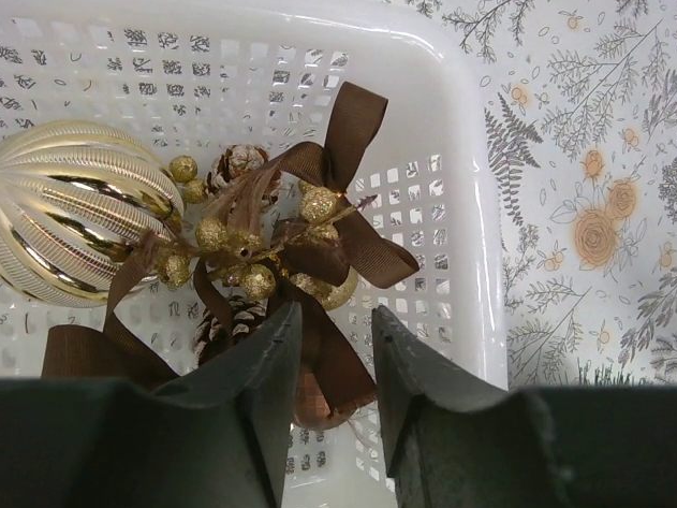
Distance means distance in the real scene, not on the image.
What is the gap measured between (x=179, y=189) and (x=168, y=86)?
0.058 m

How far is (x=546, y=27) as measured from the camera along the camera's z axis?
12.05 inches

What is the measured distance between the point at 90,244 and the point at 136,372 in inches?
1.92

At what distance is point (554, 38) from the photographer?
0.308 meters

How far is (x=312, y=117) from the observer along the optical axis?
0.201 meters

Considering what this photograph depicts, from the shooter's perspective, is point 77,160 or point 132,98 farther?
point 132,98

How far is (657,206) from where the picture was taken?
0.336 metres

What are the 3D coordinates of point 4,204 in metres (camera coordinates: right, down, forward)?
(-0.113, -0.017, 0.141)

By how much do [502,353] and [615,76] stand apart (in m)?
0.283

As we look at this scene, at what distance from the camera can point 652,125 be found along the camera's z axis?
33.6cm

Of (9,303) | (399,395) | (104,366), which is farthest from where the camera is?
(9,303)

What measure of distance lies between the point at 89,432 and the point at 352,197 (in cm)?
19.9

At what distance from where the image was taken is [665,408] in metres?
0.032

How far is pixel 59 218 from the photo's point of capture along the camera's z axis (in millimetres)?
143

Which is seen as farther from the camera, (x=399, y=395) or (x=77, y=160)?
(x=77, y=160)

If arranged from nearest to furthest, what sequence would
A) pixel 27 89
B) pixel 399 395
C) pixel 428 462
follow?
1. pixel 428 462
2. pixel 399 395
3. pixel 27 89

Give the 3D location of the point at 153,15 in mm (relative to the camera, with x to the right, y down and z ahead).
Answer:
(-59, -76, 133)

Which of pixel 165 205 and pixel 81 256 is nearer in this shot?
pixel 81 256

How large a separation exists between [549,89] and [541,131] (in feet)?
0.108

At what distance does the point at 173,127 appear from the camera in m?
0.198

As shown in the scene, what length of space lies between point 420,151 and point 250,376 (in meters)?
0.127

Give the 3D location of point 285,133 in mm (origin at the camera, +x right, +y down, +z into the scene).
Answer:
(-27, -62, 216)

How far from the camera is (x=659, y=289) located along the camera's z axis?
33.6cm
